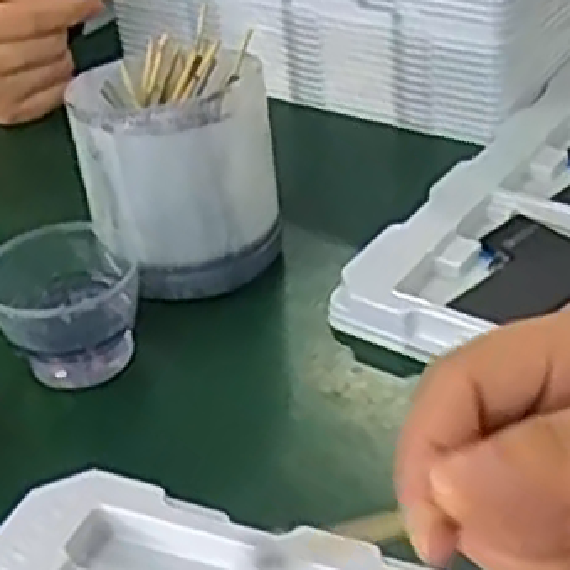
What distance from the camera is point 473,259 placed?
0.499 meters

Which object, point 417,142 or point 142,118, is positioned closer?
point 142,118

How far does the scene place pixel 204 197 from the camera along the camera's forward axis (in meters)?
0.478

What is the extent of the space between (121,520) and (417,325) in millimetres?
162

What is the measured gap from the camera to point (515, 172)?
1.795 feet

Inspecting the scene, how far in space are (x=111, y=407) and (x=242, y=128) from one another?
0.455 ft

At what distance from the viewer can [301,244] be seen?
541 millimetres

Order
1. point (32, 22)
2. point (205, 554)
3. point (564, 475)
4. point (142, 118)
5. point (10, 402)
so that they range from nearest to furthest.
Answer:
1. point (564, 475)
2. point (205, 554)
3. point (142, 118)
4. point (10, 402)
5. point (32, 22)

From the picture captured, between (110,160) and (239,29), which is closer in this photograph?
(110,160)

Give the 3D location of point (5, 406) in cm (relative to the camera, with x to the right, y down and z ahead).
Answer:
(-12.3, 5.3, 49.2)

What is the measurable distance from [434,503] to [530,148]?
14.47 inches

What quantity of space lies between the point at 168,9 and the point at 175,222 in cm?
26.0

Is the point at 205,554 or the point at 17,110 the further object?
the point at 17,110

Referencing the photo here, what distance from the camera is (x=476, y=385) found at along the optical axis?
24.8 centimetres

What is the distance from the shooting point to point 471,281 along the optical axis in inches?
19.36

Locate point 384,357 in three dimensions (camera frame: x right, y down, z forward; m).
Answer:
(0.043, 0.031, 0.464)

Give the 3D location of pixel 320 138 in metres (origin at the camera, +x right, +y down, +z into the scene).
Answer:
(0.021, -0.089, 0.654)

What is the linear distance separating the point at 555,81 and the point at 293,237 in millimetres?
200

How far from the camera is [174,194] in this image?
475mm

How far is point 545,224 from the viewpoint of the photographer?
514 mm

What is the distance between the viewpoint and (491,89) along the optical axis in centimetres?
58.4

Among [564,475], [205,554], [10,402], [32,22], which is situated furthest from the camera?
[32,22]

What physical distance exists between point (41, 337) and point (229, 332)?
8.8 cm
